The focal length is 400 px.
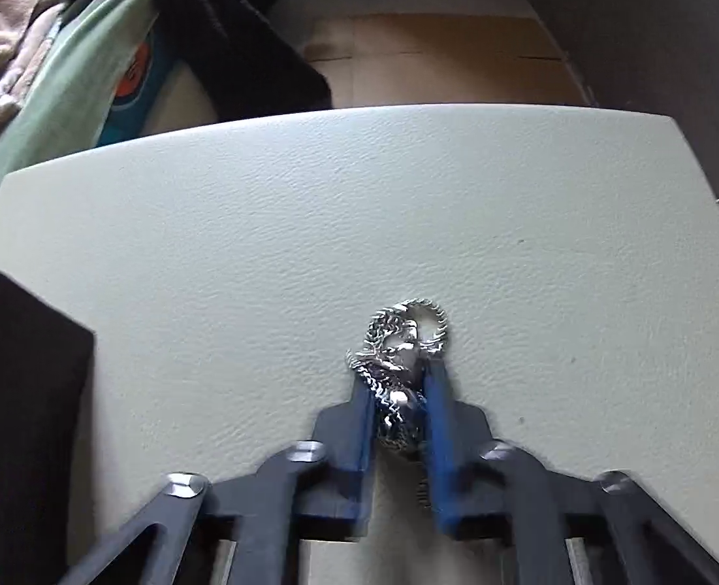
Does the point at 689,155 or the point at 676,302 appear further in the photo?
the point at 689,155

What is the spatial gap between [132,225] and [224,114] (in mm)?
574

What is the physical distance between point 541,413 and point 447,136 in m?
0.118

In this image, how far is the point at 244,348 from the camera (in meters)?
0.134

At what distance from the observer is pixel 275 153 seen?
0.548 ft

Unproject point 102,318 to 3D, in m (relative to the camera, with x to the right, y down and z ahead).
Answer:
(-0.108, 0.012, 0.143)

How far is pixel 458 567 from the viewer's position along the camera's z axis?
0.325ft

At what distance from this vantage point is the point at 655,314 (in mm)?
120

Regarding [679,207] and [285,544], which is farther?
[679,207]

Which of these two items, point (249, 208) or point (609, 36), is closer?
point (249, 208)

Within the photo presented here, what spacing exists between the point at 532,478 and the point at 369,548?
0.064 m

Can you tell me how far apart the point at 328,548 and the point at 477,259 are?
0.358ft

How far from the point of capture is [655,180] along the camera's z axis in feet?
0.465

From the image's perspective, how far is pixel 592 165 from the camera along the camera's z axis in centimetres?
14.8

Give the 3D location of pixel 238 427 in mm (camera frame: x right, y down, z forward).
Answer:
(-40, 44, 124)

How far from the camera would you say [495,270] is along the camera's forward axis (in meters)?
0.136

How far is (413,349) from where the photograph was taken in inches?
4.84

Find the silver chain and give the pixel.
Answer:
(404, 346)

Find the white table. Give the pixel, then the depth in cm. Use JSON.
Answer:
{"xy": [326, 216], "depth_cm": 15.1}
